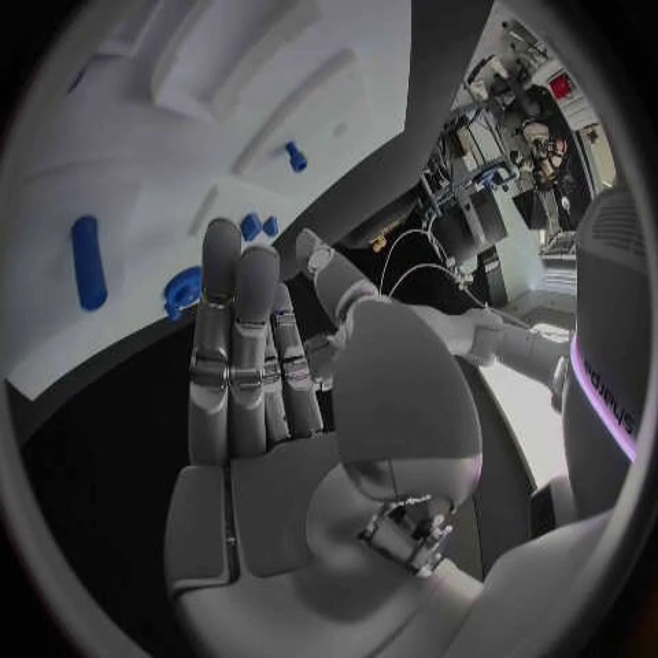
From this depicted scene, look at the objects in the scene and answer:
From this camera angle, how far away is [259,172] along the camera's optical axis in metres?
0.131

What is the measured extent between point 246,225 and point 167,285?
0.115 m

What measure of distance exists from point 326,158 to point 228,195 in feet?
0.361

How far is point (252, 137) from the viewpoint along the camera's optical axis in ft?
0.319

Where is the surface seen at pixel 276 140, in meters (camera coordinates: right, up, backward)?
(-0.036, 0.114, -0.108)

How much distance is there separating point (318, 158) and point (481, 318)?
1.467 ft

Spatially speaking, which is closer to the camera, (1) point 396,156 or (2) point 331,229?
(1) point 396,156

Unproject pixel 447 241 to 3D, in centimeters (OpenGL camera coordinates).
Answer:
(85.4, 48.0, -105.3)

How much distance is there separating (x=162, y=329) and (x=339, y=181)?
1.213 feet

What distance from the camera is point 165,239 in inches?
4.52

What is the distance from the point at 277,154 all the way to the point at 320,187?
0.118 meters

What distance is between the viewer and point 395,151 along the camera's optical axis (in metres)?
0.237

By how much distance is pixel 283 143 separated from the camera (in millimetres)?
115

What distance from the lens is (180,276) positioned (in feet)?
0.569

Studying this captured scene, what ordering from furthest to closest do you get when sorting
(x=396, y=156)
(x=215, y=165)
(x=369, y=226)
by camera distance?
(x=369, y=226) > (x=396, y=156) > (x=215, y=165)

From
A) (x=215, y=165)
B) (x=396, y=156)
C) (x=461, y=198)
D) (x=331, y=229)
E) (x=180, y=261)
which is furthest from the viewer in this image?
(x=461, y=198)

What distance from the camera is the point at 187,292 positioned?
0.624 ft

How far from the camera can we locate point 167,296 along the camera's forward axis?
175 mm

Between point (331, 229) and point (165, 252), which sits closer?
point (165, 252)

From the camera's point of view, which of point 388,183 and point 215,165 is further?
point 388,183

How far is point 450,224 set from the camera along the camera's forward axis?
3.316ft

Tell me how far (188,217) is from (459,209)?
57.15 inches

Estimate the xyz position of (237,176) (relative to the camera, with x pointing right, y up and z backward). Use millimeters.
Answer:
(-70, 99, -120)
